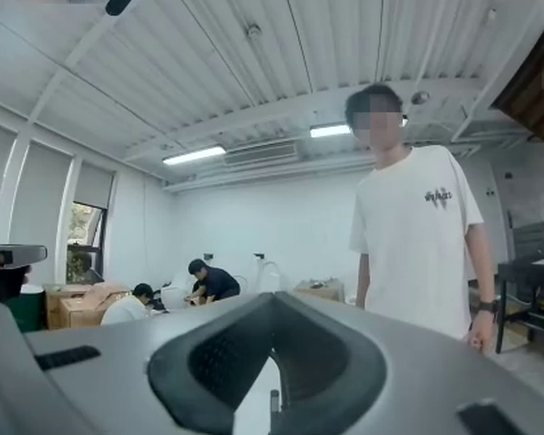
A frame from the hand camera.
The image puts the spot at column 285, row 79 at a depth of 1.8 m.
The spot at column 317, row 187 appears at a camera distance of 3.4 m.
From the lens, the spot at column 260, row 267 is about 3.5 m away.
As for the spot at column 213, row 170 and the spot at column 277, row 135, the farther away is the spot at column 213, row 170.
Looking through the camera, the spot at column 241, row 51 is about 1.4 m away.
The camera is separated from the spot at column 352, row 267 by 3.0 m.
